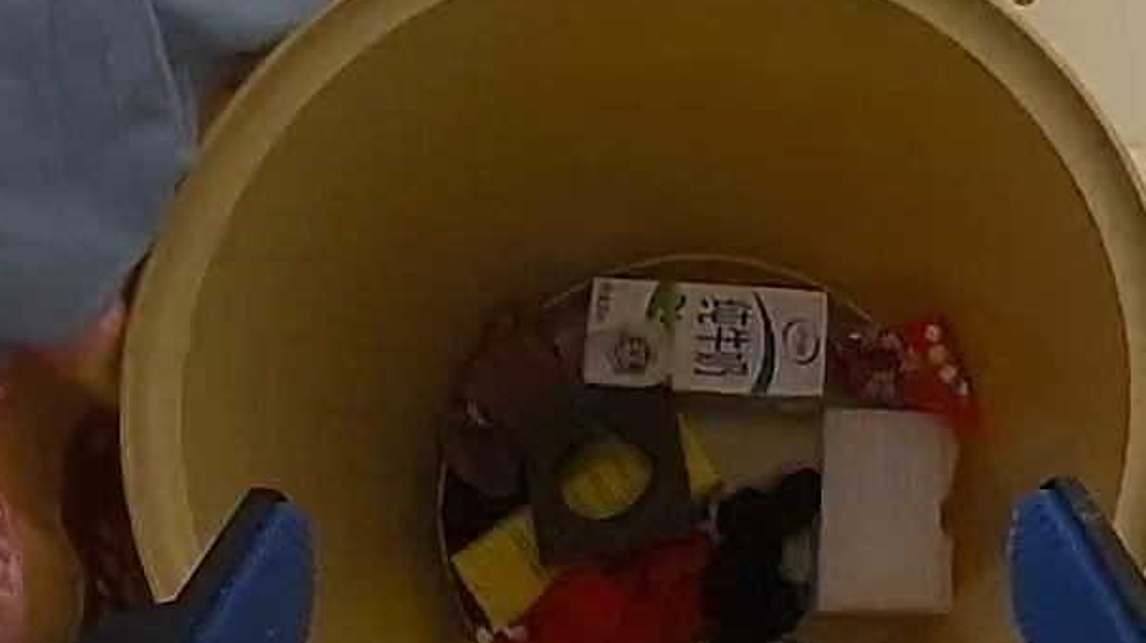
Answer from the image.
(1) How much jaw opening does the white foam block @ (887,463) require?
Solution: 52 mm
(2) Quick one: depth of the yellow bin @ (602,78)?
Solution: 420 mm
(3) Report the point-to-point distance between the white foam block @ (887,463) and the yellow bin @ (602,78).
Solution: 195 mm
